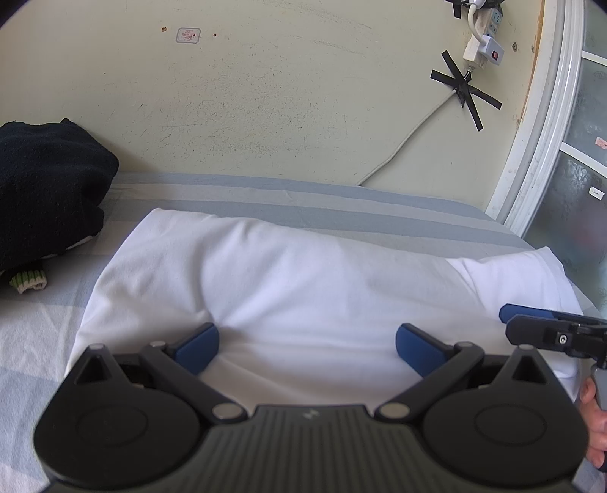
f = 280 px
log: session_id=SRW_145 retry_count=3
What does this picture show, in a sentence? A white cloth lies on a striped sheet in front of your gripper, with a dark bundle of fabric off to the left and a pale wall behind.
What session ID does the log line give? The session ID is SRW_145.
Depth reading at the blue striped sheet located at (303,201)? [inches] A rough figure will do. Digits only. 14
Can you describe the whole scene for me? My black and blue gripper is in front of a rumpled white cloth on a grey-blue and white striped sheet, with a dark piece of fabric to the left. Behind it is a pale, marked wall where a white cable and power strip are held up with black tape, next to a white-framed glass panel. On the right, part of another gripper-like device and some fingers can be seen.
does the camera sit more than 57 in from the spot at (499,185)
Answer yes or no. No.
Depth to the spot at (453,154), please. [inches] A rough figure will do. Digits only. 20
